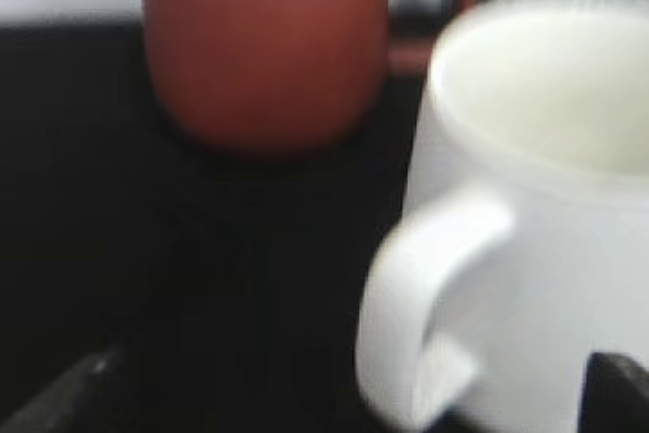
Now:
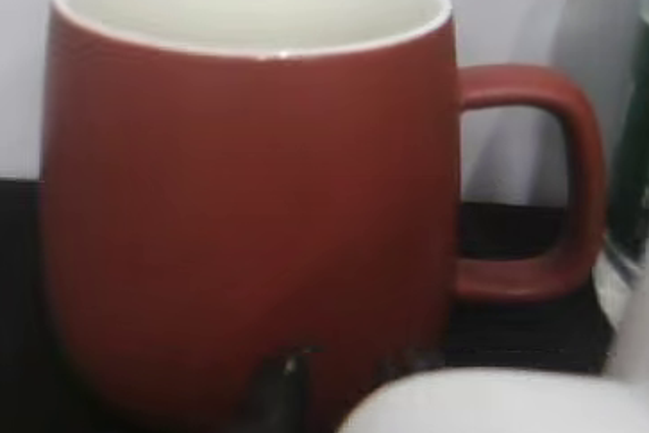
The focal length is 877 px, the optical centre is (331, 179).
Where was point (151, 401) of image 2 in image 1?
[226, 140]
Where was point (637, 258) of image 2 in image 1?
hidden
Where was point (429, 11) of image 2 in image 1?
out of view
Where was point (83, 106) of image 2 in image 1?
out of view
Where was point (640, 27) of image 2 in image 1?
out of view
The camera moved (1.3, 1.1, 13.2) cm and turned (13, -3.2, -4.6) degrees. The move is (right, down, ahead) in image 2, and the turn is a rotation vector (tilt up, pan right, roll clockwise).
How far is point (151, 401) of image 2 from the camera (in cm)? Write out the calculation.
Match in image 1: (226, 140)
Lens distortion: small
With the camera's turn undone = (226, 140) rotated by (-13, 3.2, 4.6) degrees = (270, 334)
Shift in x = 270 − 151 = 119 px
Pixels from centre = 270 − 331 = -61 px
Depth = (focal length × move right − pixels from centre × move ahead) ÷ shift = (877 × 1.3 − (-61) × 13.2) ÷ 119 = (1140.1 − (-805.2)) ÷ 119 = 1945.3 ÷ 119 = 16.3 cm
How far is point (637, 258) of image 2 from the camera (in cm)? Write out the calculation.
Match in image 1: hidden, so can't triangulate
Depth by eye ≈ 20.0 cm
